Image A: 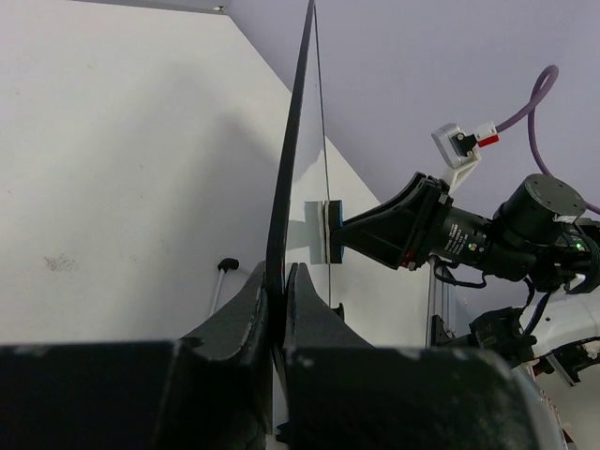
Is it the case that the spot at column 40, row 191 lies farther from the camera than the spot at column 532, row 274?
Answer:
no
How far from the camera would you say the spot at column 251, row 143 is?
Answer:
From the lens, the spot at column 251, row 143 is about 557 mm away.
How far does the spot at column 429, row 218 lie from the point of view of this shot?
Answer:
In camera coordinates, the spot at column 429, row 218 has a depth of 367 mm.
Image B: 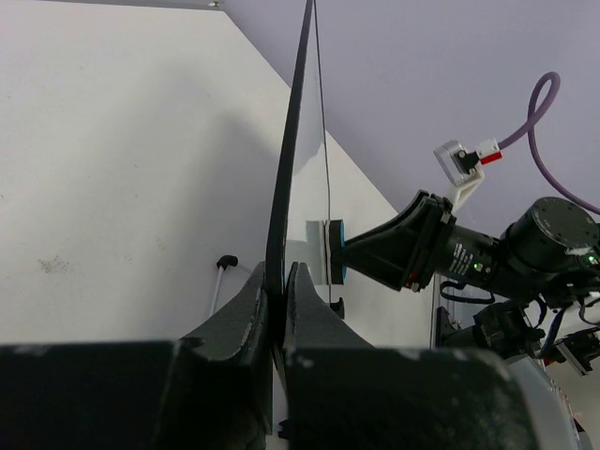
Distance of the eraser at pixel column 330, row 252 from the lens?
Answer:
The distance between the lens and the eraser at pixel column 330, row 252 is 402 mm.
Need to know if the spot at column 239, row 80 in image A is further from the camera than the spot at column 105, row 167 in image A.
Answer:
yes
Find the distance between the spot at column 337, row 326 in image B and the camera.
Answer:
Seen from the camera, the spot at column 337, row 326 in image B lies at a depth of 86 mm.
